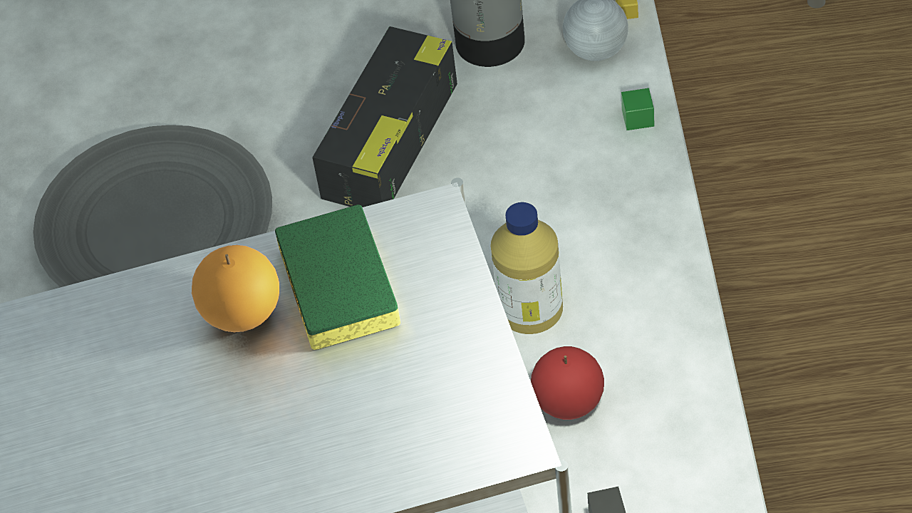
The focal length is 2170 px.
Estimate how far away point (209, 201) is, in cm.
225.7
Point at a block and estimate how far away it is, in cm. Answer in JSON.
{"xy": [629, 8], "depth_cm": 236.2}
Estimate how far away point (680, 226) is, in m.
2.19
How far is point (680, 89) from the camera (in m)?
3.30
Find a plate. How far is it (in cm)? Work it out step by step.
Location: (149, 201)
Endpoints: (34, 225), (260, 165)
Apparent size = √((260 − 34)² + (225 − 165)²) = 234 px
Real size ≈ 24.0 cm
Depth = focal length × real size / apparent size = 2170 × 24.0 / 234 = 222.6 cm
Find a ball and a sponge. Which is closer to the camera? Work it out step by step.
Ball: at (595, 28), depth ≈ 228.8 cm
Sponge: at (337, 277), depth ≈ 174.5 cm
Comparison: 174.5 < 228.8
Closer to the camera: sponge
